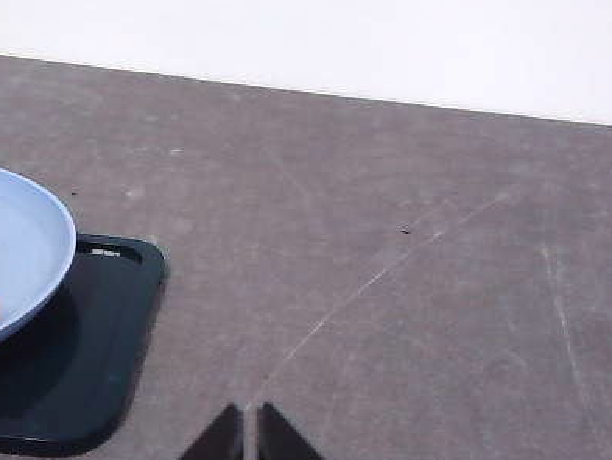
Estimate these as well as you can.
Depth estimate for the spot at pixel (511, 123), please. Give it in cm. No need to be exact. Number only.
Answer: 72
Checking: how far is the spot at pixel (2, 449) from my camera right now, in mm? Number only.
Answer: 265
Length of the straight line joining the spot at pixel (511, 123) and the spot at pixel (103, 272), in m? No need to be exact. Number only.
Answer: 0.48
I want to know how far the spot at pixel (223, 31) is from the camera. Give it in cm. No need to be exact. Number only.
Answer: 70
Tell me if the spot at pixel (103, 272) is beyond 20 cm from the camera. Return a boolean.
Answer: True
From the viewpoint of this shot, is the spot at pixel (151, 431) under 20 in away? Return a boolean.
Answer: True
